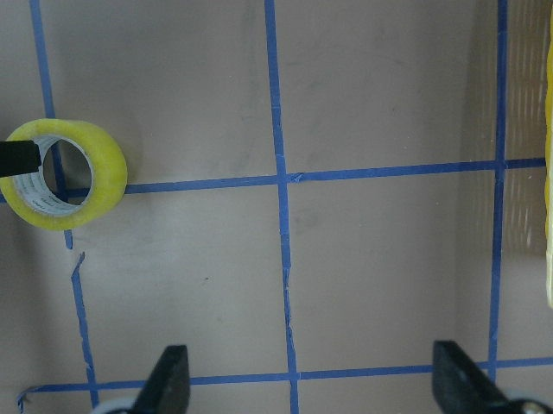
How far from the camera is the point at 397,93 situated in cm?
42.3

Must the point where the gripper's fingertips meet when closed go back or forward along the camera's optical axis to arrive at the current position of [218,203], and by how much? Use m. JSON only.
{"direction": "forward", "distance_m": 0.286}

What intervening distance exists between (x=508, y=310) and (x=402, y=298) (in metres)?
0.126

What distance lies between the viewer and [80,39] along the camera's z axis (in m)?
0.416

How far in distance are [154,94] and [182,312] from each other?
249 millimetres

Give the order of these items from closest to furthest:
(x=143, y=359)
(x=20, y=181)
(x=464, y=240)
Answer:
1. (x=20, y=181)
2. (x=464, y=240)
3. (x=143, y=359)

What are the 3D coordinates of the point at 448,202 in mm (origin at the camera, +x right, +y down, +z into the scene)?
(190, -7, 444)

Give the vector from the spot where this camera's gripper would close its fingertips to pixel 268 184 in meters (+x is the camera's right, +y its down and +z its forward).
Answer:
(-0.022, -0.085, 0.281)

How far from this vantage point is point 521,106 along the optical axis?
42.4 centimetres

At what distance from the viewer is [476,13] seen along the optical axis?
407 mm

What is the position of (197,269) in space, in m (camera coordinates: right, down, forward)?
(-0.092, 0.070, 0.461)

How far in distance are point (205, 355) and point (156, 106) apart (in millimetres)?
294

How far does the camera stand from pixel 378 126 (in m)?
0.429

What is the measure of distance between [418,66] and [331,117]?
0.104m

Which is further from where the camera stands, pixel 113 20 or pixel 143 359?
pixel 143 359

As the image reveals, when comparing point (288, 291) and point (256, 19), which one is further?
point (288, 291)

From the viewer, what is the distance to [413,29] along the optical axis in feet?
1.347

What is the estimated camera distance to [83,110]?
43.1 centimetres

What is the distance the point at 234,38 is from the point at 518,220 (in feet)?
1.206

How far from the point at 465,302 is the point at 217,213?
30.4cm

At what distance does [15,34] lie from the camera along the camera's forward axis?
1.365ft

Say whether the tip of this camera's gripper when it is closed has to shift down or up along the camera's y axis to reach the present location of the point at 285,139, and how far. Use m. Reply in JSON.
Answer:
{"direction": "up", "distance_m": 0.132}

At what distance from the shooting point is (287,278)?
0.462 meters

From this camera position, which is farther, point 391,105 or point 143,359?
point 143,359

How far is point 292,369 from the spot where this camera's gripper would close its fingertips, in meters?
0.350

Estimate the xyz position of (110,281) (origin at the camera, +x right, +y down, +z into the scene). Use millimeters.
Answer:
(-194, 85, 465)

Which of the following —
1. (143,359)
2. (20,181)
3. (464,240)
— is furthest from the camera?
(143,359)
